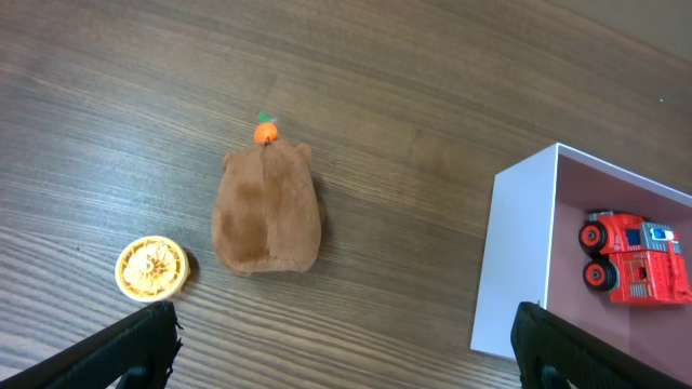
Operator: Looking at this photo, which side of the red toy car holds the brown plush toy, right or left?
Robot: left
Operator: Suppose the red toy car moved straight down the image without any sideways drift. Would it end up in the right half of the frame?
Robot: yes
